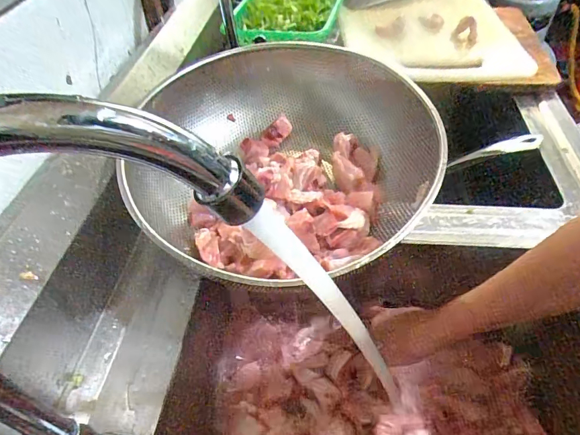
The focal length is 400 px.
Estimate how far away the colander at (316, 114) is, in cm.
47.6
